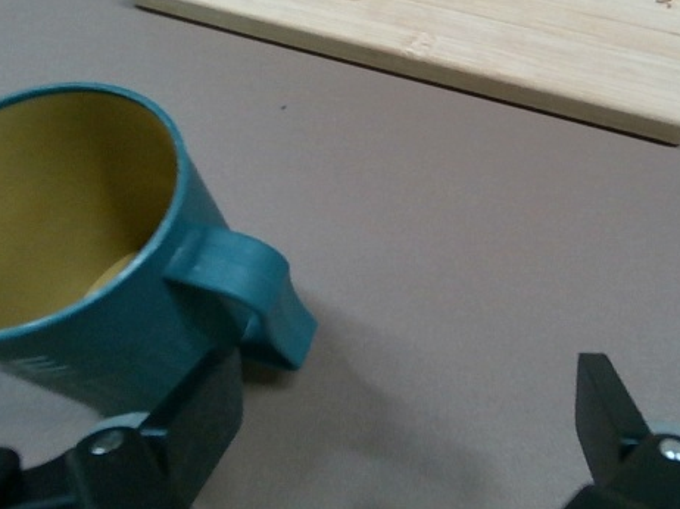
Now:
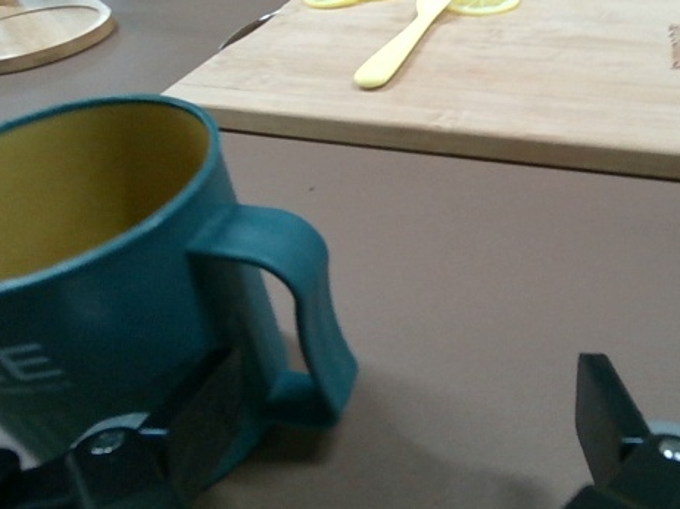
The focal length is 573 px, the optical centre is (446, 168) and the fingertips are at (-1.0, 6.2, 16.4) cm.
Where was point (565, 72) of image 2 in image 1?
out of view
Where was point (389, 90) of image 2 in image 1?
out of view
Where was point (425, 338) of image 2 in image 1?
[381, 281]
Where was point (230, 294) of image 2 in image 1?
[205, 299]
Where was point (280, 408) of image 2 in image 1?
[251, 350]
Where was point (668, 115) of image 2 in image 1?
[639, 65]
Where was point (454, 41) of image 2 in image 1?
out of view
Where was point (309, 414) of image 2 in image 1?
[276, 358]
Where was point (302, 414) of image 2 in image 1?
[270, 357]
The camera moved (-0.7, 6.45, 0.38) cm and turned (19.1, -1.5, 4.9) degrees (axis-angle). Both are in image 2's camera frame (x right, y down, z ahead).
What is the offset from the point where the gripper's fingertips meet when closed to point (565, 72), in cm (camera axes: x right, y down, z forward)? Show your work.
Match in image 1: out of view, so can't triangulate
Depth ≈ 34.1 cm
Right of the camera = (x - centre x) * depth / focal length = (565 - 446) * 34.1 / 573 = 7.1 cm
Down from the camera = (y - centre y) * depth / focal length = (72 - 168) * 34.1 / 573 = -5.7 cm
Offset = (right, down, depth) - fingertips = (7.1, -5.7, 34.1) - (-1.0, 6.2, 16.4) = (8.1, -11.9, 17.7) cm
Between the fingers? no
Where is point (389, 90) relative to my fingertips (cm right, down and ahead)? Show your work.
Match in image 1: out of view, so can't triangulate
Depth ≈ 33.7 cm
Right of the camera = (x - centre x) * depth / focal length = (389 - 446) * 33.7 / 573 = -3.4 cm
Down from the camera = (y - centre y) * depth / focal length = (90 - 168) * 33.7 / 573 = -4.6 cm
Offset = (right, down, depth) - fingertips = (-3.4, -4.6, 33.7) - (-1.0, 6.2, 16.4) = (-2.4, -10.8, 17.3) cm
Between the fingers? no
